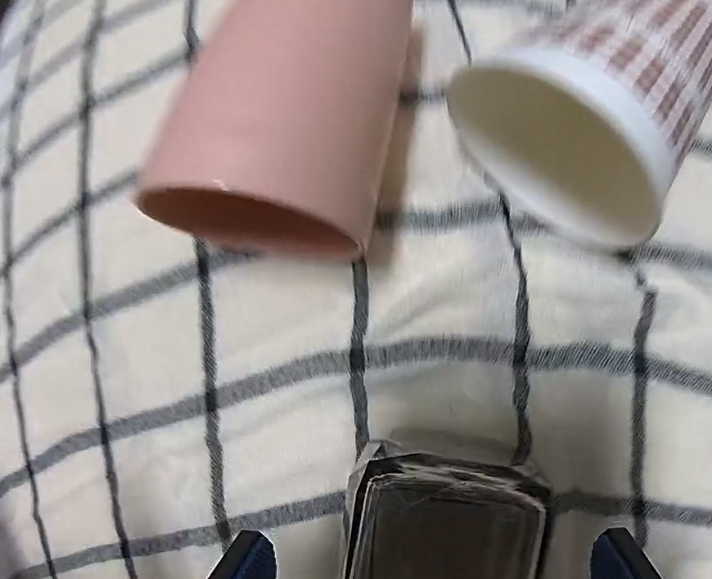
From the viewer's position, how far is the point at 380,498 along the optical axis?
0.555 feet

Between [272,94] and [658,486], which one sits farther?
[658,486]

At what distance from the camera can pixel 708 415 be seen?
147mm

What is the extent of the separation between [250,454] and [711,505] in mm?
180

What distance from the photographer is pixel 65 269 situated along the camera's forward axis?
213 mm

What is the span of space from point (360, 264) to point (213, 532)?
0.396ft

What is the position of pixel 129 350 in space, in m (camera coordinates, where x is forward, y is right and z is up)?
(0.199, -0.097, -0.021)

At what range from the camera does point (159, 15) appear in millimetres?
221

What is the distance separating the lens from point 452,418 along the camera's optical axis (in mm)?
167

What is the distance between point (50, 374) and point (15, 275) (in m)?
0.059

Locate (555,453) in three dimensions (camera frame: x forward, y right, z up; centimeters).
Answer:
(15.8, 6.9, -5.6)

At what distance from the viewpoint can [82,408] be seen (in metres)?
0.203

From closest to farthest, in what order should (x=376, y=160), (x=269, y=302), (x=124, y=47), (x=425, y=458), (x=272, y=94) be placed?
1. (x=272, y=94)
2. (x=376, y=160)
3. (x=425, y=458)
4. (x=269, y=302)
5. (x=124, y=47)

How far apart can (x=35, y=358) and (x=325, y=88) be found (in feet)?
0.620

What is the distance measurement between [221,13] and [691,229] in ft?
0.736

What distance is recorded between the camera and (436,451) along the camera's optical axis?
0.167 metres

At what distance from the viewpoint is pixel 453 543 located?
0.161 m

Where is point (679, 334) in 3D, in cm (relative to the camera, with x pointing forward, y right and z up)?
(15.3, 11.5, -1.1)

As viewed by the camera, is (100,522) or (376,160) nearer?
(376,160)

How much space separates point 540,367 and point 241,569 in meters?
0.118

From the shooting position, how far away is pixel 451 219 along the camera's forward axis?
17.6 centimetres

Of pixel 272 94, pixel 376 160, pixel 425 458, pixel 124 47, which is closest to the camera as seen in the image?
pixel 272 94
